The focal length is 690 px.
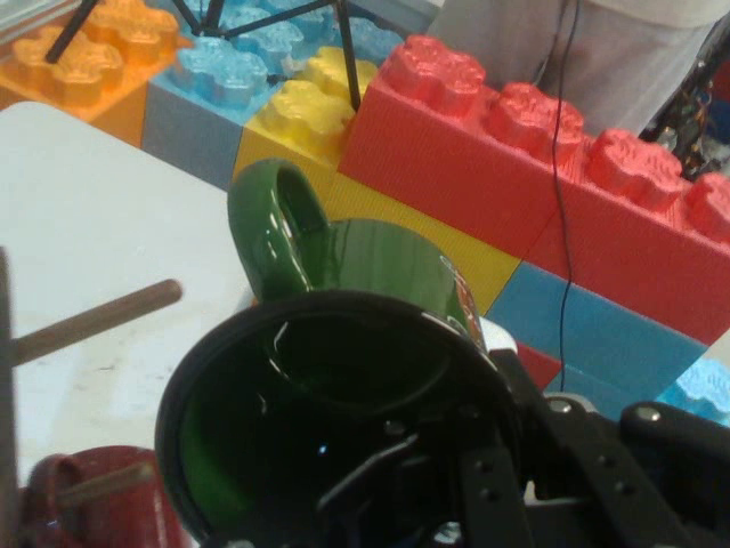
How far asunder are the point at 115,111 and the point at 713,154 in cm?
224.3

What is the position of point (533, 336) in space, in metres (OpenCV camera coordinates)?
(0.263, 0.100, 1.090)

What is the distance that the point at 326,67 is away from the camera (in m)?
1.133

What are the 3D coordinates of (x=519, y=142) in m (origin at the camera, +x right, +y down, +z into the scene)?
(0.204, -0.174, 0.920)

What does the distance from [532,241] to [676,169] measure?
0.717 ft

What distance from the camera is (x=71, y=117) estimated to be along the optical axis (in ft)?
2.437

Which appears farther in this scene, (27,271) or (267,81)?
(267,81)

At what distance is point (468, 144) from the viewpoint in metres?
0.923

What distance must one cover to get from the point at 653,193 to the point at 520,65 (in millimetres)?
278

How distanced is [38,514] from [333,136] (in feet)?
2.546

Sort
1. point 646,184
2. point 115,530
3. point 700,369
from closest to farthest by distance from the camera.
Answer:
point 115,530
point 646,184
point 700,369

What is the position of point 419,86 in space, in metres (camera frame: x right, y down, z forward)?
(0.070, -0.248, 0.918)

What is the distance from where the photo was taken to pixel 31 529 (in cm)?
32.3

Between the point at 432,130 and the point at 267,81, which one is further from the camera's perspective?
the point at 267,81

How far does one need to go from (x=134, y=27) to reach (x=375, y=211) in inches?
17.49

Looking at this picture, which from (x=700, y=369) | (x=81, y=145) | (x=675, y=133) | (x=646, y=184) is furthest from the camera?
(x=675, y=133)

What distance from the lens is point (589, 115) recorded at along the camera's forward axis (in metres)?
1.075

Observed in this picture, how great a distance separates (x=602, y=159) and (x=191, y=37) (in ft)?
2.167

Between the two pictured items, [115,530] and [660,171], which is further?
[660,171]

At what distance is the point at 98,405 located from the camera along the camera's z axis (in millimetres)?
531

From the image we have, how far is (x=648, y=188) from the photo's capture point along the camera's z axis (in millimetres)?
924

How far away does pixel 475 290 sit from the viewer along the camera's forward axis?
3.518 ft

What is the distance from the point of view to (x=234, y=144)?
1033 mm
